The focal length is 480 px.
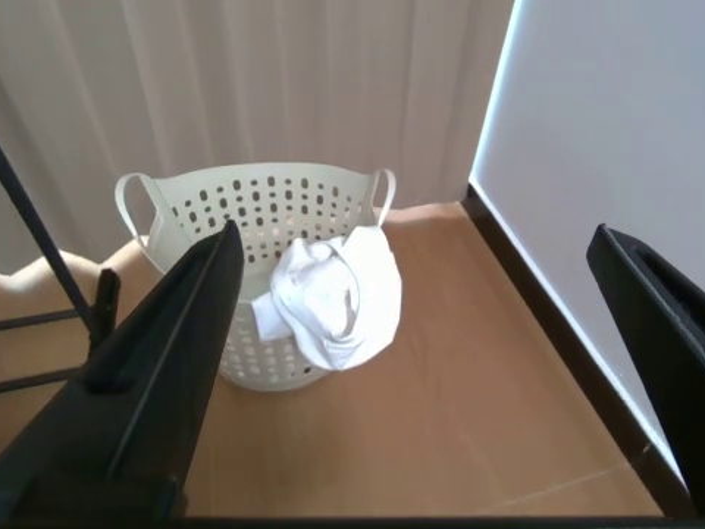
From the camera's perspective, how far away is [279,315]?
71.1 cm

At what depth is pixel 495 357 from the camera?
1.073 m

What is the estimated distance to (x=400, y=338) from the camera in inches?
43.08

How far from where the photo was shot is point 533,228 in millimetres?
1129

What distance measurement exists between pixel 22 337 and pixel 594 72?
130.8 cm

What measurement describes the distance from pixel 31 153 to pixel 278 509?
88.4cm

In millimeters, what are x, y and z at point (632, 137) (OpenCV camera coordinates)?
(487, -221, 791)

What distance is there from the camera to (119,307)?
3.765ft

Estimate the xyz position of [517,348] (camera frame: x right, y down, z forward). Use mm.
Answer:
(389, 199, 1090)

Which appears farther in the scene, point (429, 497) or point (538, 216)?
point (538, 216)

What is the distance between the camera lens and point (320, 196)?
1041mm

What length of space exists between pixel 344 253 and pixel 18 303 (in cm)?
87.7

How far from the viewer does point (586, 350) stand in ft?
3.245

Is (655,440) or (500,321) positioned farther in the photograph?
(500,321)

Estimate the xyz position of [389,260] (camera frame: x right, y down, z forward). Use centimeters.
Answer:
(5.9, -0.5, 73.1)

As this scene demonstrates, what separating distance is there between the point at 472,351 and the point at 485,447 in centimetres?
22.6

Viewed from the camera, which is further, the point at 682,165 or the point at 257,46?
the point at 257,46

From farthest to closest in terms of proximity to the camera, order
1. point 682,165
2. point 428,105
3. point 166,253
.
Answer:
point 428,105 → point 166,253 → point 682,165

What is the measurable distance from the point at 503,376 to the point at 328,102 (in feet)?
2.439

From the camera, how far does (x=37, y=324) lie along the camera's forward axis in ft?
3.612

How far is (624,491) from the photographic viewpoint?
2.832 feet

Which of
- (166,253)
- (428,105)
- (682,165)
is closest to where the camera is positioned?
(682,165)

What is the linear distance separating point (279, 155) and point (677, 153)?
83.3 centimetres
